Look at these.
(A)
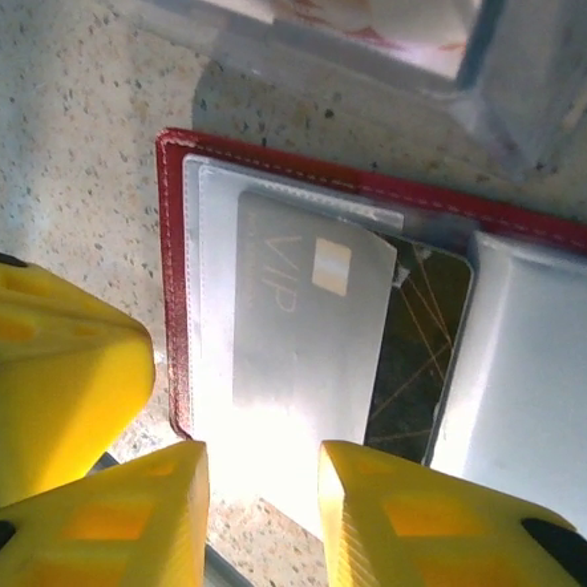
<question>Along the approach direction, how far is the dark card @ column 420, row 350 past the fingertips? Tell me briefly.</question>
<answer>About 0.014 metres along the axis.</answer>
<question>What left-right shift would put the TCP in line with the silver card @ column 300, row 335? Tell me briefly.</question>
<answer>Maybe 0.009 metres to the right.</answer>
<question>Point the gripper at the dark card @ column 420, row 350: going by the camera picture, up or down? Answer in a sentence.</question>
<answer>Go up.</answer>
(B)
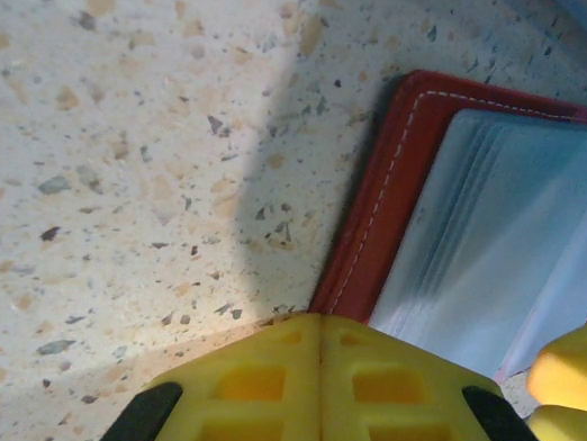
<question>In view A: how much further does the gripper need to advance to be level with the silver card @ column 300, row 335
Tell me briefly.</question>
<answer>Roughly 0.032 metres ahead of the tips.</answer>
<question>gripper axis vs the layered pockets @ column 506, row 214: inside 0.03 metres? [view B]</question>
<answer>no</answer>
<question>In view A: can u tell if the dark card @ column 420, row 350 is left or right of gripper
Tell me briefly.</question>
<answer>Confirmed: right.</answer>
